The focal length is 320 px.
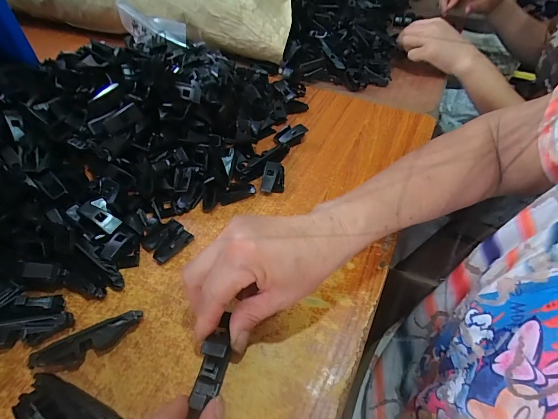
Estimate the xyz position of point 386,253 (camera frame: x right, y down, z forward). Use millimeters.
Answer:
(108, 44, 324)

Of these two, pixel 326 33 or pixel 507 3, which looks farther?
pixel 507 3

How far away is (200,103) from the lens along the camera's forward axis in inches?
15.83

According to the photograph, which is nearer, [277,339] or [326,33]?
[277,339]

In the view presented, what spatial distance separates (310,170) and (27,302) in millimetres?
311

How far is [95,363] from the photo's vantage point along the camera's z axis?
0.26 m

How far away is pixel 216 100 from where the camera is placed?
1.335 feet

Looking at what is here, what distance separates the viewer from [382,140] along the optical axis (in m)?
0.45

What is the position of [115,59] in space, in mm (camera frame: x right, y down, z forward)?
(-199, -183, 393)

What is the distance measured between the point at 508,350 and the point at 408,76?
49.9 cm

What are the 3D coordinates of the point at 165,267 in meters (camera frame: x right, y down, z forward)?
(-0.110, 0.056, 0.313)

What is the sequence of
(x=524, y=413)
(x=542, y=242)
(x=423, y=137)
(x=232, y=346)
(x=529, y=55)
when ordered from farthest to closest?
(x=529, y=55) → (x=423, y=137) → (x=232, y=346) → (x=542, y=242) → (x=524, y=413)

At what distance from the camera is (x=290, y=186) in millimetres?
385

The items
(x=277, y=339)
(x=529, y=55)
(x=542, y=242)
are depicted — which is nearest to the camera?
(x=542, y=242)

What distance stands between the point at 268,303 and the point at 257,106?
0.31 meters

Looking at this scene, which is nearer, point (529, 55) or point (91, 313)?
point (91, 313)

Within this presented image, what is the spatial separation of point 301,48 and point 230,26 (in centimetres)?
12.6

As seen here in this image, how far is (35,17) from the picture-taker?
67.4 centimetres

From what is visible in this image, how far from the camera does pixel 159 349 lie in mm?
262

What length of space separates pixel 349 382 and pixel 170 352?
14.4 centimetres

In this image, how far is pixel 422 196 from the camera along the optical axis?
0.944 ft

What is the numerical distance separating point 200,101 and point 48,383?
0.32 meters

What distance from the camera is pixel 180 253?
32.3 cm
